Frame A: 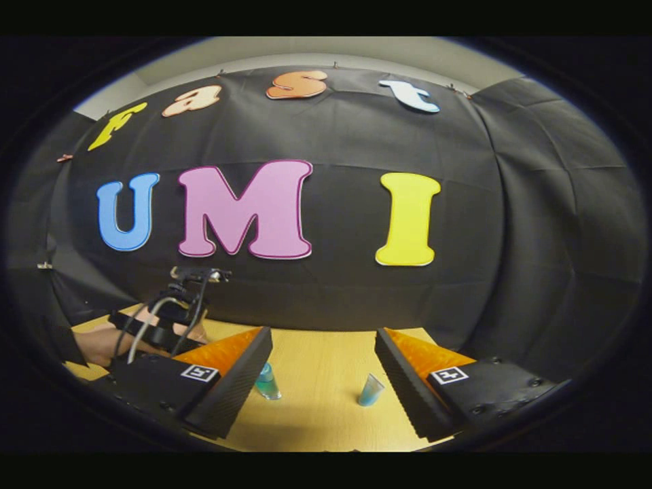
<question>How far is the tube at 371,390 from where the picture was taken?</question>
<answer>about 24.8 cm</answer>
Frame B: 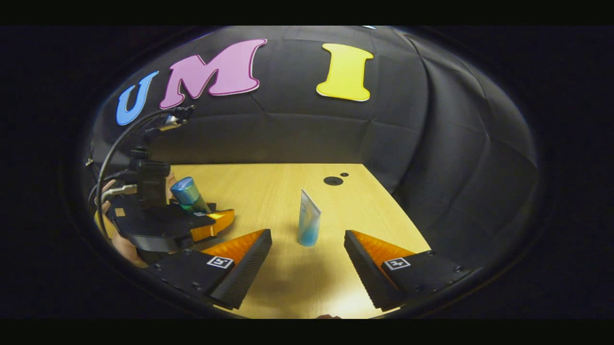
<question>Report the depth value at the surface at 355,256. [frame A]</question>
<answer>about 49.3 cm</answer>
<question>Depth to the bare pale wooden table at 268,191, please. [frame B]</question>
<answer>about 32.5 cm</answer>
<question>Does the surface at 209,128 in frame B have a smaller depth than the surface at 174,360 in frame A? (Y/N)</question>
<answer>N</answer>
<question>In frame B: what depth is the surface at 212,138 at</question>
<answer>about 39.5 cm</answer>
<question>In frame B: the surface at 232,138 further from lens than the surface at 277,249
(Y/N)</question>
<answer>Y</answer>
